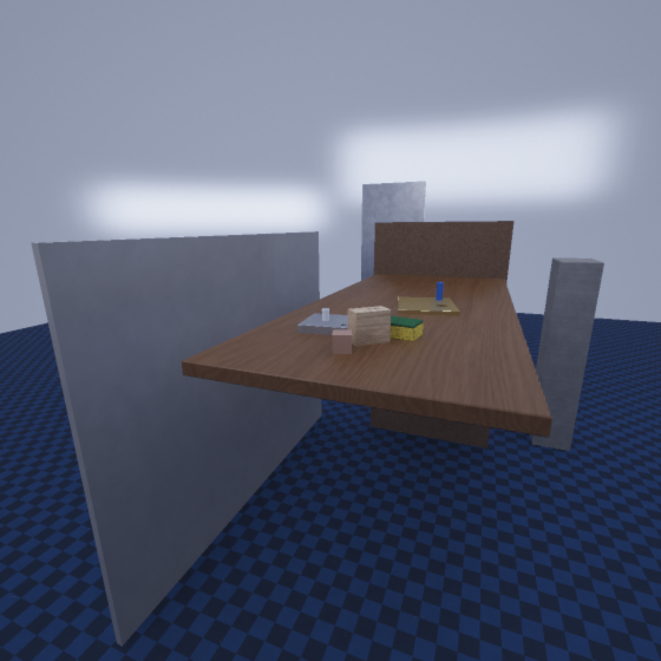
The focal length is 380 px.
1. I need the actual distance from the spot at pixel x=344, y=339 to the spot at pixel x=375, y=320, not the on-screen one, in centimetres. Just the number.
9.3
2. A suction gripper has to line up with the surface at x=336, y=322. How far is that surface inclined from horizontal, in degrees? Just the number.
1
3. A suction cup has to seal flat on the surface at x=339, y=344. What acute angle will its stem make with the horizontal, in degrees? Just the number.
0
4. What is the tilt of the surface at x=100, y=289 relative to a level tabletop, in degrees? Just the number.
90
